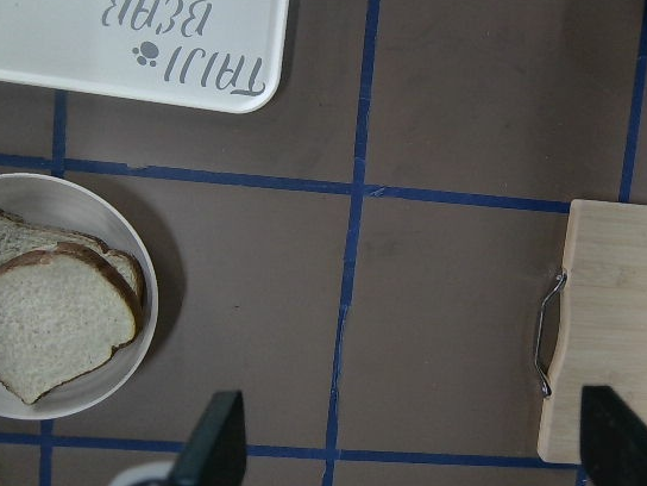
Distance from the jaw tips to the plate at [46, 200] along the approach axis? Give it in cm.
Looking down the gripper's axis, the fingertips are behind the plate at [46, 200] by 29.1 cm.
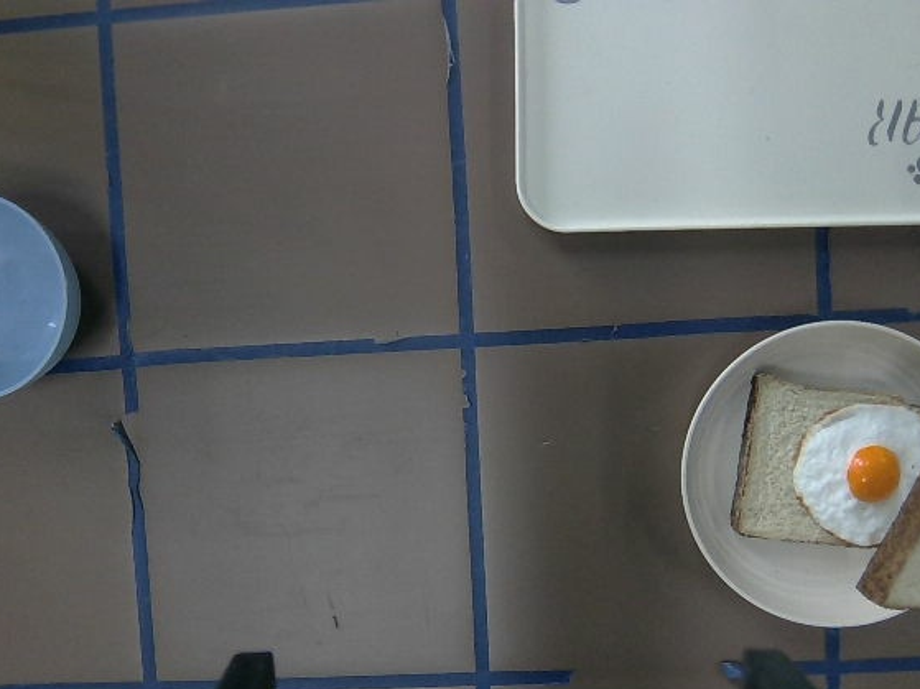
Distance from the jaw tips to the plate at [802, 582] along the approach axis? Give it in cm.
Looking down the gripper's axis, the fingertips are behind the plate at [802, 582] by 34.3 cm.
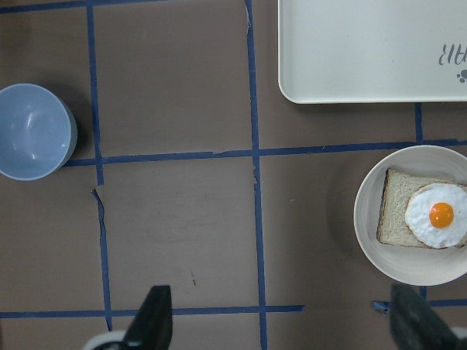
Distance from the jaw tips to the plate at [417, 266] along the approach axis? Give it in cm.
Looking down the gripper's axis, the fingertips are behind the plate at [417, 266] by 35.2 cm.
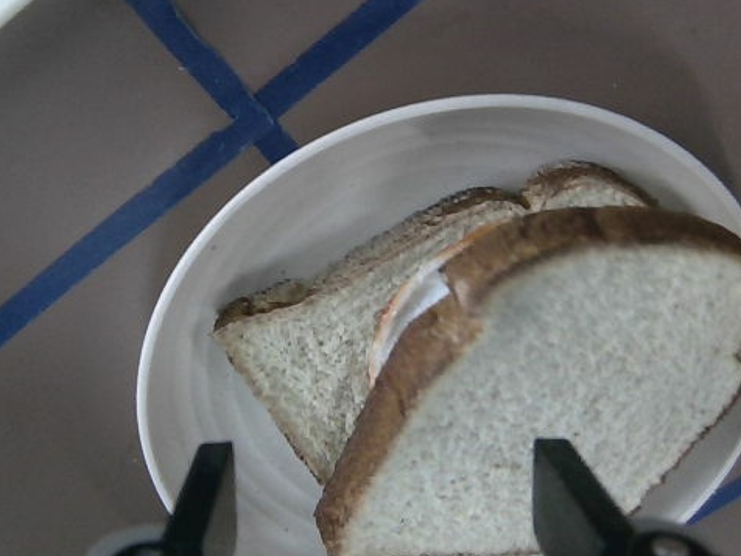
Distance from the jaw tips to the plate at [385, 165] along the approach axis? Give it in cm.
Looking down the gripper's axis, the fingertips are behind the plate at [385, 165] by 5.2 cm.
